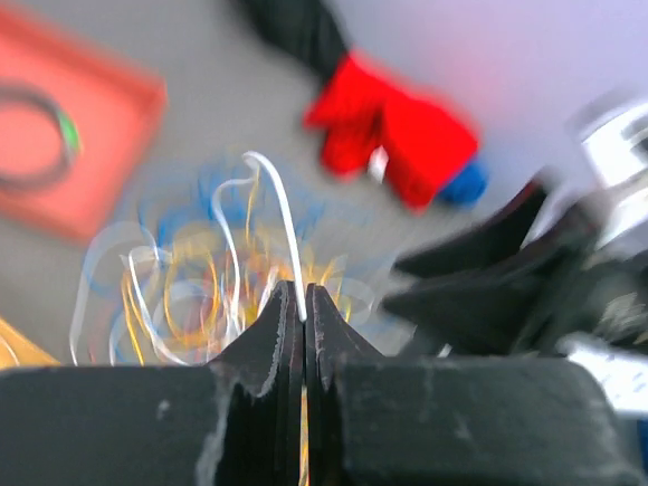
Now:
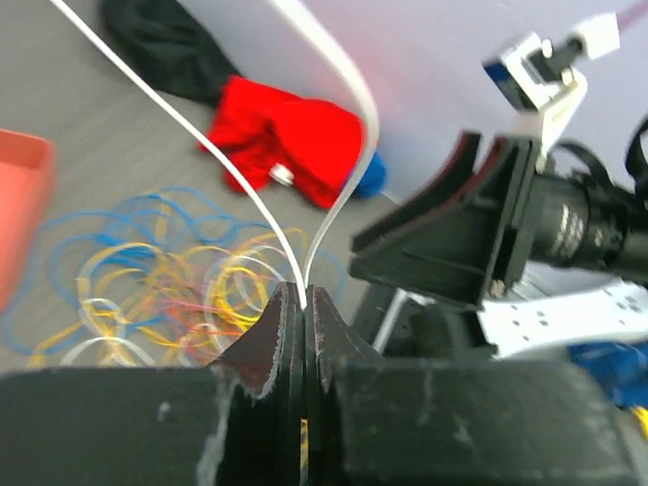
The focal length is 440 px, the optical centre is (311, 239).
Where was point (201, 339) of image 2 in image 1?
hidden
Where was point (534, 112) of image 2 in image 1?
moved
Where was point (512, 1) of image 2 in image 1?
out of view
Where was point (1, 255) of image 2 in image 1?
[98, 187]
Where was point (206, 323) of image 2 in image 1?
hidden
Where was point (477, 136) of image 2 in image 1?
moved
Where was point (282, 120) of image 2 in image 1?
[392, 109]
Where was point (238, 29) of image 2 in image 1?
[363, 6]
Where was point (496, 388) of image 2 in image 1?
on the gripper
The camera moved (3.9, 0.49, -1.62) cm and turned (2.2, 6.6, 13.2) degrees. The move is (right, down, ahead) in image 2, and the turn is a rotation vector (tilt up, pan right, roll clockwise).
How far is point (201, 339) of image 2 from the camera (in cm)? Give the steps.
In image 1: hidden, so can't triangulate
Estimated depth ≈ 48.5 cm
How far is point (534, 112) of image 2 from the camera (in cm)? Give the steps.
In image 1: it moved, so can't triangulate
Estimated depth ≈ 26.1 cm
